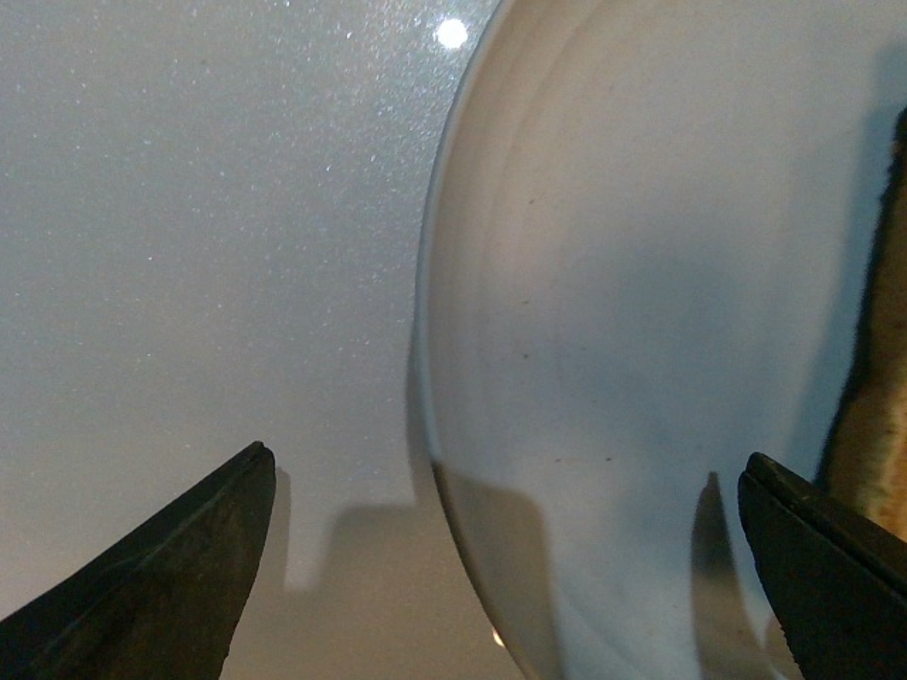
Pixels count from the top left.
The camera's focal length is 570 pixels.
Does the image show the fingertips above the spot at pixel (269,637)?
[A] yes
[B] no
A
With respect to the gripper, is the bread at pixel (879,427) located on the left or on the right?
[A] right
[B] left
A
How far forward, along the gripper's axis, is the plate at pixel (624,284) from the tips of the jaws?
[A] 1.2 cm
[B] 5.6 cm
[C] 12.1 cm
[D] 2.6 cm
D
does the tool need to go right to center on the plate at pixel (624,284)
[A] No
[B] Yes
B
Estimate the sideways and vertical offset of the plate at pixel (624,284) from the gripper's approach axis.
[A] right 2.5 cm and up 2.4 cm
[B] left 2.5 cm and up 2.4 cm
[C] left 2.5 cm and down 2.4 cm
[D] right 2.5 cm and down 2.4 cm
A
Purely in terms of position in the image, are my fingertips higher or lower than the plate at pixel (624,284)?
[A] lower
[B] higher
A
